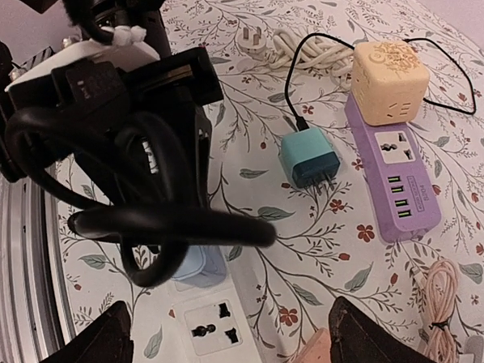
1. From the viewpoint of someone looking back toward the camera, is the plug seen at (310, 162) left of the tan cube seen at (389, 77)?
no
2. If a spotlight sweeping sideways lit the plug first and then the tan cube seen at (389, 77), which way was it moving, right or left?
right
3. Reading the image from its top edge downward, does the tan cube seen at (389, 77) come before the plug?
yes
